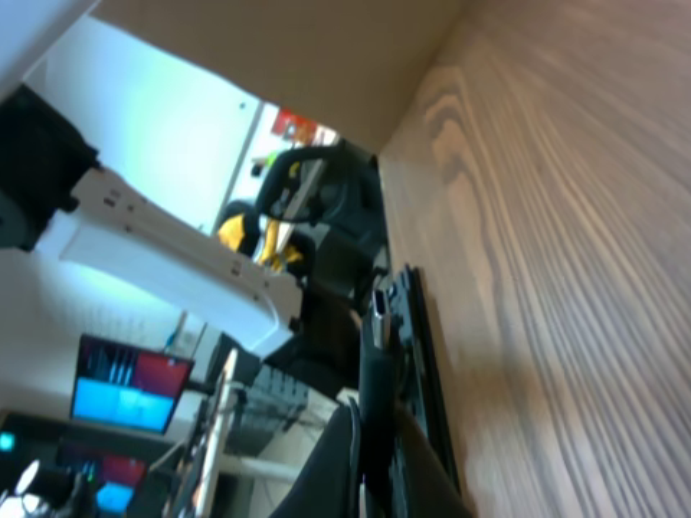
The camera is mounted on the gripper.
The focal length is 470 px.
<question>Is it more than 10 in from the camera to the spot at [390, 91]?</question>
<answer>yes</answer>
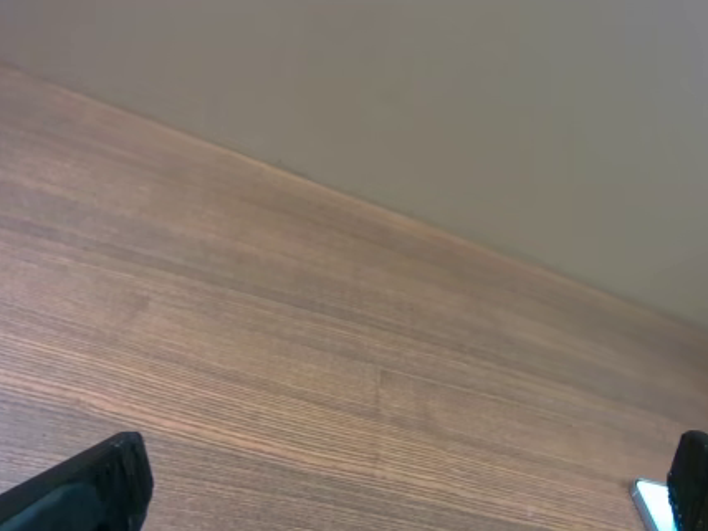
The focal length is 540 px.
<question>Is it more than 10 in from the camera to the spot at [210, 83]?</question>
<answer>yes</answer>
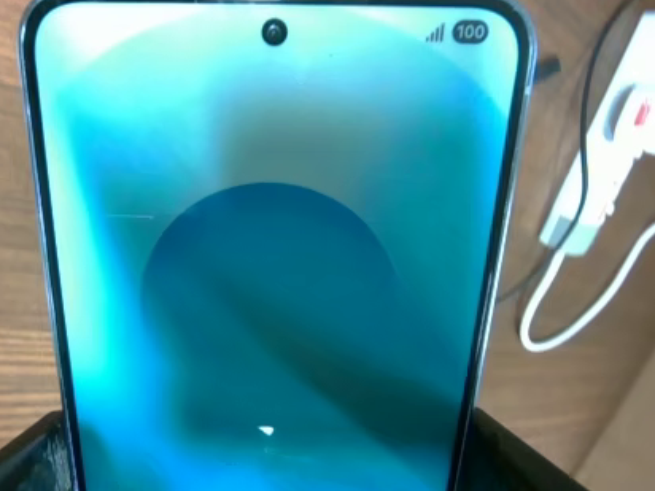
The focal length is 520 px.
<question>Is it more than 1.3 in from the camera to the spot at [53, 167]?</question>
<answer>yes</answer>
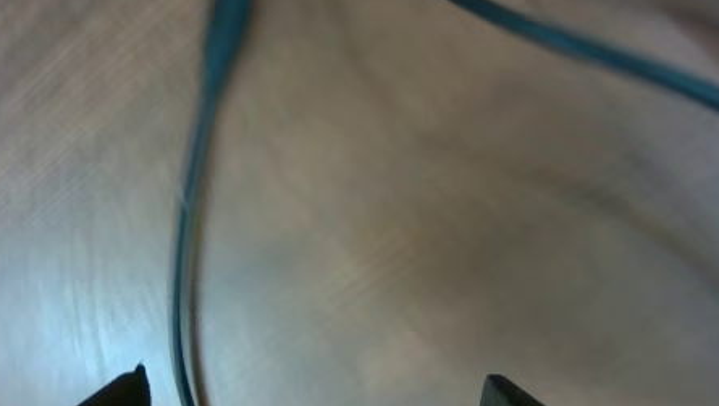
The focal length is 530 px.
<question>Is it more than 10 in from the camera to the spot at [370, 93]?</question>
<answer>no</answer>
